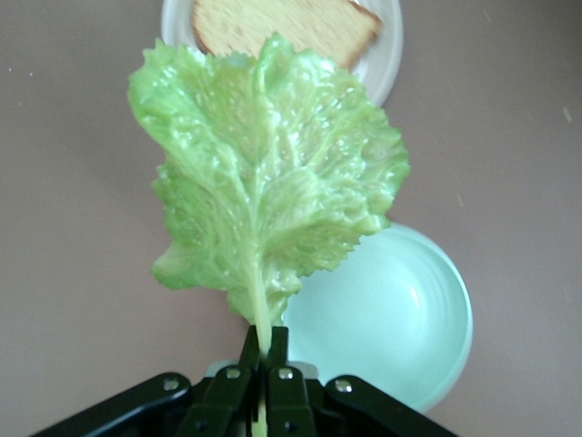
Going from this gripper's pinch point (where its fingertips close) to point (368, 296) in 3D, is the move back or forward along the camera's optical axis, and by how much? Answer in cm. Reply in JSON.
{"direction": "forward", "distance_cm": 17.3}

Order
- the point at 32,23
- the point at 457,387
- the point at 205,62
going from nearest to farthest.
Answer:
the point at 205,62
the point at 32,23
the point at 457,387

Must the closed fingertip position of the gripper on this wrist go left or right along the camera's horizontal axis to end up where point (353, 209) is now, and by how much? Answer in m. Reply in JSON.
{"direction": "right", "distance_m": 0.034}

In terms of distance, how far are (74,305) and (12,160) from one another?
5.79 inches

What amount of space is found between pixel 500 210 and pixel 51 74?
43.4cm

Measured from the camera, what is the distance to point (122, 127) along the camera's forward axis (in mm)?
320

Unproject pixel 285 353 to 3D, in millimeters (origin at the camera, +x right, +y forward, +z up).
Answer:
(-3, 135, -51)

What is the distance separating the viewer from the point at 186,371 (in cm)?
35.1

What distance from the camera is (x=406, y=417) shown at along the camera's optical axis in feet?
0.31

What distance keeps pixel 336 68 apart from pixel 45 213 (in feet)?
1.06

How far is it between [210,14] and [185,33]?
0.03 metres

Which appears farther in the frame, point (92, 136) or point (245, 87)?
point (92, 136)

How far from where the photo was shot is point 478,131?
32.4 centimetres

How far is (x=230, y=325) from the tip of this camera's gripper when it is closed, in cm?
19.3

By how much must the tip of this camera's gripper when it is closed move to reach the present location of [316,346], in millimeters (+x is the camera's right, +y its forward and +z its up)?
(34, 179, -64)

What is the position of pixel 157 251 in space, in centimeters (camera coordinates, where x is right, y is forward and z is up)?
(-13.0, 33.6, -3.0)

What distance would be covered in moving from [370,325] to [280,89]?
0.892 feet

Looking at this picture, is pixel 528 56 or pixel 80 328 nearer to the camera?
pixel 528 56

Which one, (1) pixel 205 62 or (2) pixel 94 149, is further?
(2) pixel 94 149

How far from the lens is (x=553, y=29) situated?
31.3 cm

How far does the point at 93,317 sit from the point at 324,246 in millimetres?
298

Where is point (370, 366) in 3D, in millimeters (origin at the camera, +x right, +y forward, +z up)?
(76, 346, -144)

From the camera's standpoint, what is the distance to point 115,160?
32.4 centimetres

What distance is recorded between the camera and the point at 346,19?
0.29 meters

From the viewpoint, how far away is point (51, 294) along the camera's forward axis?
340 mm

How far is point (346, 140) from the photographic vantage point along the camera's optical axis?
13.8cm

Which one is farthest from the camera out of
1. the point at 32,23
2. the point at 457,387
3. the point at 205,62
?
the point at 457,387
